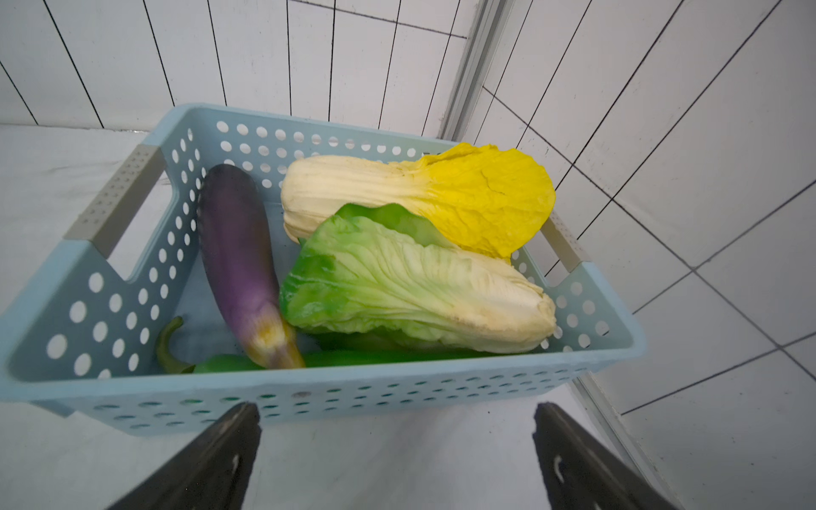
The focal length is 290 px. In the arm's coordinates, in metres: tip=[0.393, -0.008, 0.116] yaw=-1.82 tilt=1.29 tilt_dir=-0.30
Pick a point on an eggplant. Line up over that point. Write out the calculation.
Eggplant: at (238, 256)
Going straight down, the gripper lands at: (362, 485)
Error right in the image ≈ -0.093 m
Error up in the image ≈ 0.092 m
Image right, in the arm's axes = (cos(yaw), sin(yaw)) = (cos(-1.82), sin(-1.82)) = (-0.247, -0.969)
Image up, in the arm's axes = (-sin(yaw), cos(yaw)) = (0.969, -0.247)
Move = error right · image right + error up · image up = -0.093 · (-0.247, -0.969) + 0.092 · (0.969, -0.247) = (0.112, 0.067) m
Target = tip + move = (0.393, -0.008) + (0.112, 0.067) = (0.505, 0.059) m
Distance to move = √(0.112² + 0.067²) = 0.131 m
Lined up already (within 0.02 m)? 0.131 ≥ 0.02, so no
